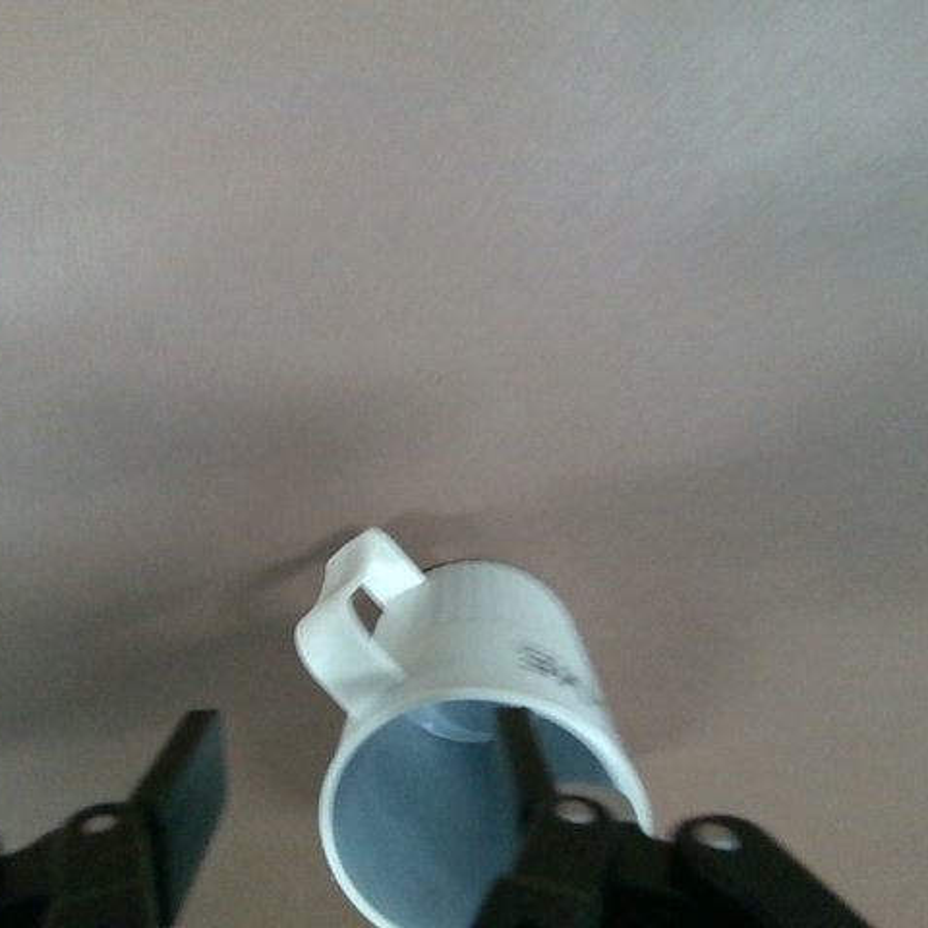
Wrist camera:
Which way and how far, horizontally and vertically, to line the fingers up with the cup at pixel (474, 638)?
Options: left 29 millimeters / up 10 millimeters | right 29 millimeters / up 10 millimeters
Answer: right 29 millimeters / up 10 millimeters
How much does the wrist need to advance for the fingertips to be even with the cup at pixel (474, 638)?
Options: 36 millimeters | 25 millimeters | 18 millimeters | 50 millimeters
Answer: 36 millimeters
